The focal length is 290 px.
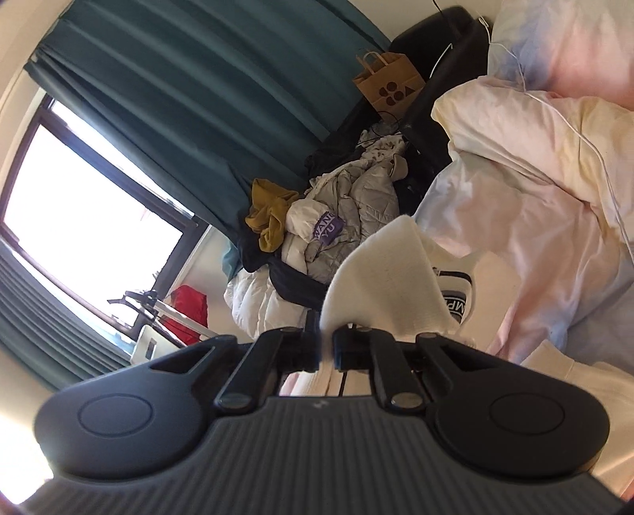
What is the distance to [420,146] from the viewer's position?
2.983 feet

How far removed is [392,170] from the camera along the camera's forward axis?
1.043 meters

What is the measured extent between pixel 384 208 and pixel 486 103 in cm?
60.1

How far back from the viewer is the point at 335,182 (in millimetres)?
1044

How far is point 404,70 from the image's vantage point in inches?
45.27

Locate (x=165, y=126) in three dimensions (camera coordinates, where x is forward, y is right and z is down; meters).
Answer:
(1.175, -0.749, -0.568)

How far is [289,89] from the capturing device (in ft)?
4.475

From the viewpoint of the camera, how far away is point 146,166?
1162 millimetres

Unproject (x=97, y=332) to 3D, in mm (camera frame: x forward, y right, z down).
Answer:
(1289, -1305, 496)

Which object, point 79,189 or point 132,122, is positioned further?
point 79,189

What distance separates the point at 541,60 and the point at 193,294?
1.665 m

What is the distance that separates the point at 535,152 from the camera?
354 mm

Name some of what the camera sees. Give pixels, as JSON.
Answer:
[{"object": "thin white cable", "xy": [587, 139]}]

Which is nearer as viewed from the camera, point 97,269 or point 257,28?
point 257,28

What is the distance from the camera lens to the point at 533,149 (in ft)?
1.165

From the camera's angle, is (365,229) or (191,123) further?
(191,123)

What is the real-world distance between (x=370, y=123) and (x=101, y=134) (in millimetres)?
1400

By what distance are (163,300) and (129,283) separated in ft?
0.881
